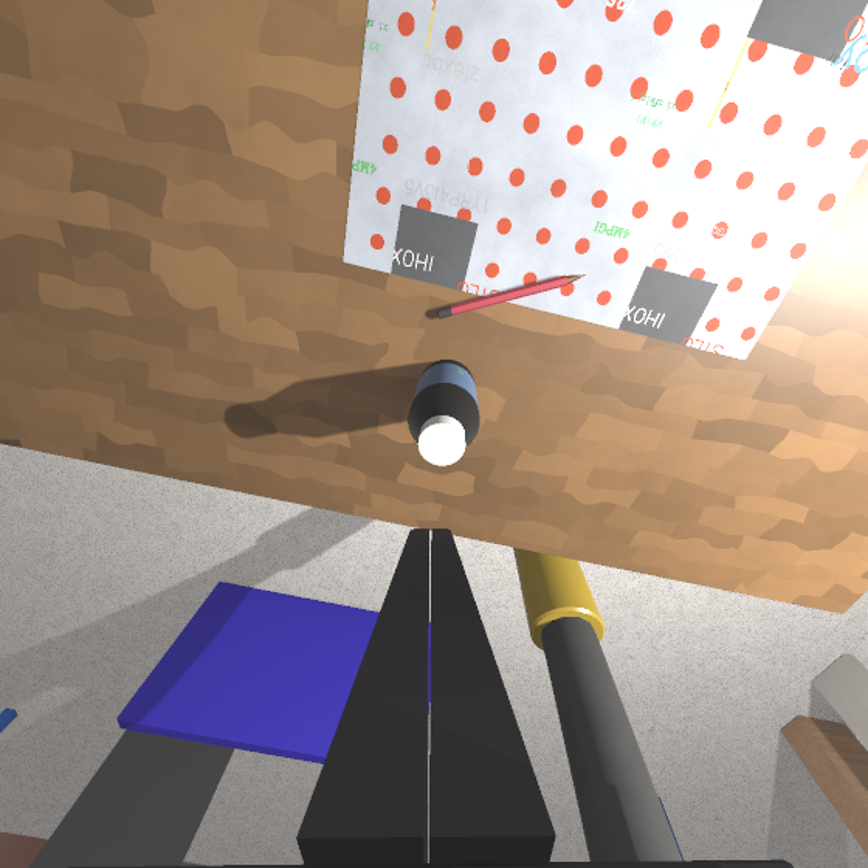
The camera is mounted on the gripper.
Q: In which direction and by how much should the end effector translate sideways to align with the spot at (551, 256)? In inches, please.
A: right 4 in
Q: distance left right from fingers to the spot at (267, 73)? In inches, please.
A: left 4 in
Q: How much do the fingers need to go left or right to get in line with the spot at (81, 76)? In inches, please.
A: left 10 in
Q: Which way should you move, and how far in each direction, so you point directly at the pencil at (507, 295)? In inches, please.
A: right 2 in; up 3 in
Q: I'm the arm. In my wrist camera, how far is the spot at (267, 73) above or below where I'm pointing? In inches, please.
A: up 9 in
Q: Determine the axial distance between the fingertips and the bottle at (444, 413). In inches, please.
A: 4 in
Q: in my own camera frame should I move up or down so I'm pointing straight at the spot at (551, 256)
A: up
